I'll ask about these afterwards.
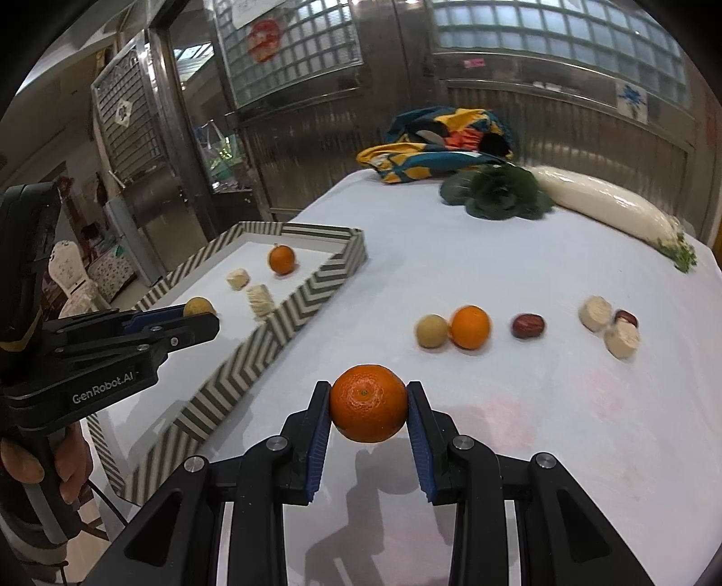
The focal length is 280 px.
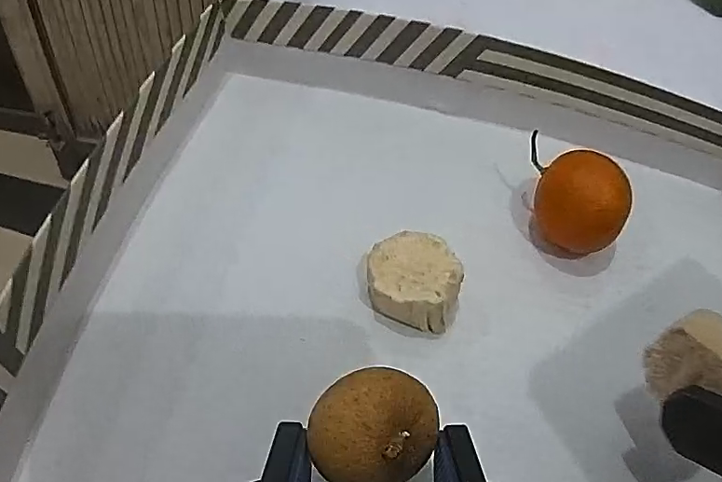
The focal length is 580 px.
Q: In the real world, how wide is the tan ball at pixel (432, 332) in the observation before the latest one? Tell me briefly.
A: It's about 0.024 metres across.
